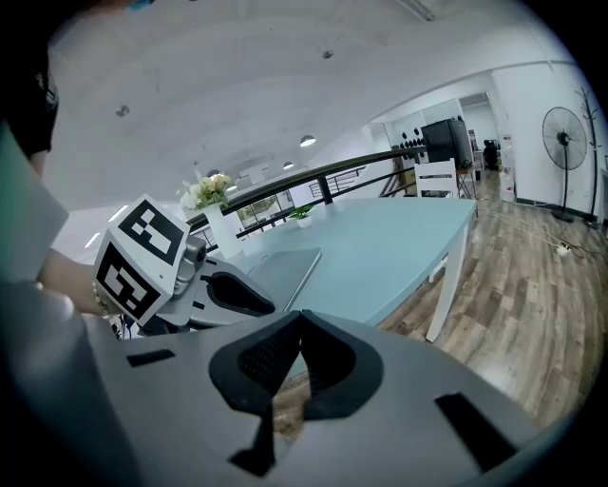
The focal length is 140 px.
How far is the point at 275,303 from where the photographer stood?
0.22 metres

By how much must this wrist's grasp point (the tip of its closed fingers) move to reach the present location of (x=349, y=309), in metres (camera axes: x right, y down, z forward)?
(0.066, 0.038, 0.069)

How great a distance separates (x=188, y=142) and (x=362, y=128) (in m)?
4.95

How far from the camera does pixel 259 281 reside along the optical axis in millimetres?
303

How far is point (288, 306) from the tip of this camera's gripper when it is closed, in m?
0.11

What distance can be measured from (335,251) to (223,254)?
1.674ft

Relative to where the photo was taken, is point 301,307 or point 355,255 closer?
point 301,307

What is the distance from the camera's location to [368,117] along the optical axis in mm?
3012

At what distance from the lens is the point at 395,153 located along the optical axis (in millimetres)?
1209

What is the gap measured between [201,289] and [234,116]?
4.61m

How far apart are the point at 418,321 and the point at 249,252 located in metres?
1.07

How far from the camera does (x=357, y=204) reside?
705 mm

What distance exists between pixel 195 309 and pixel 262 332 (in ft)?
0.29

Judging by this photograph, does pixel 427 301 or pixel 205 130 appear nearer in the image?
pixel 427 301

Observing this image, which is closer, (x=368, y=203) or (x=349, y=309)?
(x=349, y=309)

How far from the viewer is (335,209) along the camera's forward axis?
0.74m

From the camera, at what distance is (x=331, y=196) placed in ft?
3.62

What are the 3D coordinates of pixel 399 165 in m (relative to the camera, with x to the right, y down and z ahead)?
(2.338, -1.839, 2.929)

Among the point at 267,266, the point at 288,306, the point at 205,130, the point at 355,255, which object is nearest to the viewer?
the point at 288,306

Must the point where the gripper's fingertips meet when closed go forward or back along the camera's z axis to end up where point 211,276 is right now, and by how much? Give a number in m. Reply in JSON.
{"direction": "forward", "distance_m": 0.047}

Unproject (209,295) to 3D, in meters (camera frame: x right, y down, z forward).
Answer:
(-0.101, 0.058, 0.132)

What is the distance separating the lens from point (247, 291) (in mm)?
182

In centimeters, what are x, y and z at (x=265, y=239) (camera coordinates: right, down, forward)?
(-18.4, -0.7, 66.7)

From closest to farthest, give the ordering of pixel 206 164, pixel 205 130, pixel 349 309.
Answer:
pixel 349 309, pixel 205 130, pixel 206 164

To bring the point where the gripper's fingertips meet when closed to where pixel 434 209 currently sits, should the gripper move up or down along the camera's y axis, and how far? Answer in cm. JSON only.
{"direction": "up", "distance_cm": 14.6}

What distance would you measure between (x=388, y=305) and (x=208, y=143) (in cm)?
496.1

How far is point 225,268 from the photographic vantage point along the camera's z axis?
7.16 inches
